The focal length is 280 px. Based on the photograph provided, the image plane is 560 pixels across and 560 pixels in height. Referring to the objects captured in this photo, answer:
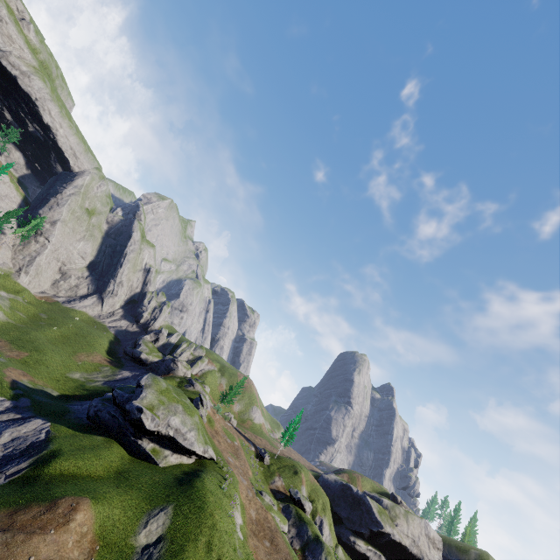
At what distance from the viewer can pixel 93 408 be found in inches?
1347

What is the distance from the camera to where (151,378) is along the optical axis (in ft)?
117

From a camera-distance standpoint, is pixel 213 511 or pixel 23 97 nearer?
pixel 213 511

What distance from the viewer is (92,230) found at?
261 ft

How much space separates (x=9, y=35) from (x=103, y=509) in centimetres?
10163

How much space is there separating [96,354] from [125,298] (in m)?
24.1

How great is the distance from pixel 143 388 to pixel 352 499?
48.7 meters

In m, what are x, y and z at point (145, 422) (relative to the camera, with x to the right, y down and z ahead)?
(-14.48, 15.33, 30.19)

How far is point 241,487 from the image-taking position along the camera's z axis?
34.5 m

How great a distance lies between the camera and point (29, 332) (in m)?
50.5

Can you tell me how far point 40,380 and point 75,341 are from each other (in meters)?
16.7

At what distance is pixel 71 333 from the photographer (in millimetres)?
58469

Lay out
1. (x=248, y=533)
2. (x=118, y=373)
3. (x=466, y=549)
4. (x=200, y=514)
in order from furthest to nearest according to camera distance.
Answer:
(x=466, y=549)
(x=118, y=373)
(x=248, y=533)
(x=200, y=514)

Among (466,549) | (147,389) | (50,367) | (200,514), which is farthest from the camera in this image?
(466,549)

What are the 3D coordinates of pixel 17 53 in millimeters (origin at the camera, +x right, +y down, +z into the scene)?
(-63798, -54881, 67938)

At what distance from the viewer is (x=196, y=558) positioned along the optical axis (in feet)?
70.7

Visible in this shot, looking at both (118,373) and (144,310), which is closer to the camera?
(118,373)

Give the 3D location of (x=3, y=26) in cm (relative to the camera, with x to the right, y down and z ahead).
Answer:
(-6466, -5914, 6538)

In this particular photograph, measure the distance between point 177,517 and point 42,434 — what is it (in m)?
16.0

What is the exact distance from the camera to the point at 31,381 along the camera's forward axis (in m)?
39.3

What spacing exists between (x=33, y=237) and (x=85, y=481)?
216ft

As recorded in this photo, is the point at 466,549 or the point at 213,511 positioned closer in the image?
the point at 213,511

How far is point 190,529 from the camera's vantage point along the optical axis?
2327cm
